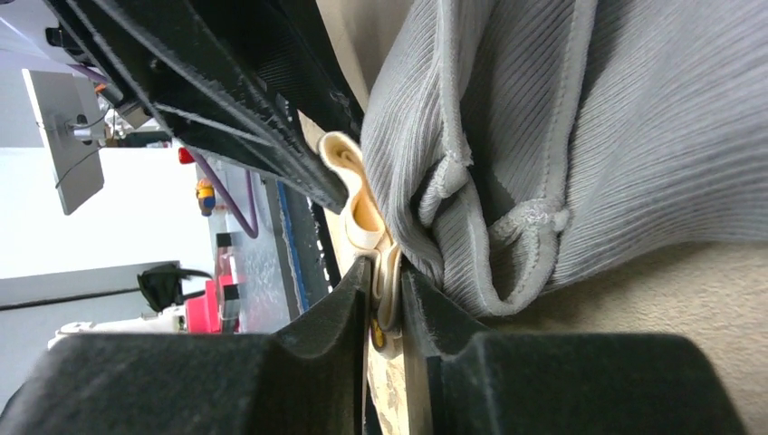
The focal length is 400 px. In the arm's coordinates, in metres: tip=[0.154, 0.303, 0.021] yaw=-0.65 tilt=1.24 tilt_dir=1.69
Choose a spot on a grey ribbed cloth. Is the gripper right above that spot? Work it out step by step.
Grey ribbed cloth: pixel (563, 142)
Spot straight below the gripper: (413, 261)
Error right in the image ≈ 0.067 m
Error up in the image ≈ 0.042 m
Image right, in the arm's axes = (cos(yaw), sin(yaw)) = (cos(-0.65), sin(-0.65)) = (0.796, -0.605)
Image up, in the arm's axes = (-sin(yaw), cos(yaw)) = (0.605, 0.796)
Move = error right × image right + error up × image up = 0.067 × (0.796, -0.605) + 0.042 × (0.605, 0.796) = (0.079, -0.007) m
New position = tip + move = (0.154, 0.303) + (0.079, -0.007) = (0.233, 0.296) m
Distance to move = √(0.079² + (-0.007)²) = 0.079 m
Lined up (within 0.02 m)? 0.079 ≥ 0.02, so no
